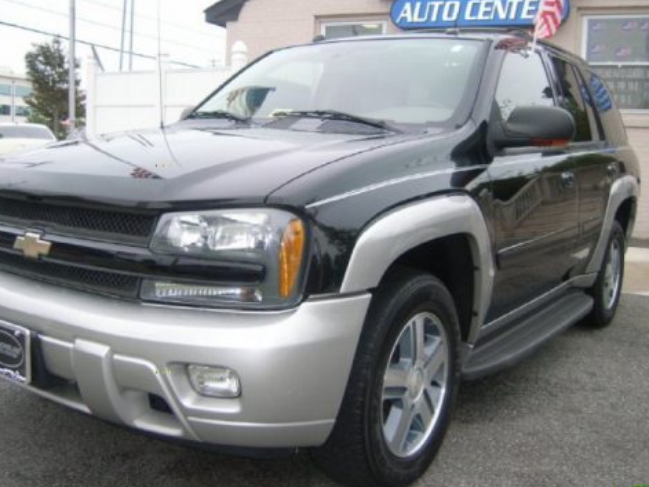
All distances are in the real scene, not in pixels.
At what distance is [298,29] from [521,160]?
8400 millimetres

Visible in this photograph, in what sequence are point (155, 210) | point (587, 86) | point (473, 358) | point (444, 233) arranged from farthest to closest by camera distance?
point (587, 86), point (473, 358), point (444, 233), point (155, 210)

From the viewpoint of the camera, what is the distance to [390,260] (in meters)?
2.33

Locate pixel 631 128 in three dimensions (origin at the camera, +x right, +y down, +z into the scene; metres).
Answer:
(4.09, -1.52, 9.35)

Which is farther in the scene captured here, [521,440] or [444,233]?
[521,440]

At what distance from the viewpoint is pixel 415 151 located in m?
2.62

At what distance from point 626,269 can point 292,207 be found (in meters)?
6.14

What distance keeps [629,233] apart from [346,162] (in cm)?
380

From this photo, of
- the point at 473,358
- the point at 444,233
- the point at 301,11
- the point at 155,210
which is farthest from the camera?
the point at 301,11

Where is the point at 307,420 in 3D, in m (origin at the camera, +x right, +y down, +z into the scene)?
(-0.05, 0.54, 2.16)

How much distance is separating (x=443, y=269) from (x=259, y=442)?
1186 millimetres

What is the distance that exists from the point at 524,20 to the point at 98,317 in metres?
8.77

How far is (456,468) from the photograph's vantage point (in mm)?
2844

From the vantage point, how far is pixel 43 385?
7.78 feet

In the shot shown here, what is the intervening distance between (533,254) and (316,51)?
1.61 metres

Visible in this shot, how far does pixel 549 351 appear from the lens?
449 centimetres

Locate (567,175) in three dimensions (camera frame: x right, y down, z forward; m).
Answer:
(1.30, -0.36, 3.78)

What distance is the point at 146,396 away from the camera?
2.23 metres

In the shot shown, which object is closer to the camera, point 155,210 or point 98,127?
point 155,210

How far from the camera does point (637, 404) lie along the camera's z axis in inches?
142

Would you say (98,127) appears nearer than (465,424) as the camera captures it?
No

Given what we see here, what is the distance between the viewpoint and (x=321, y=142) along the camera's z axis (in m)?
2.68

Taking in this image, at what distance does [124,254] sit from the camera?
2191 millimetres
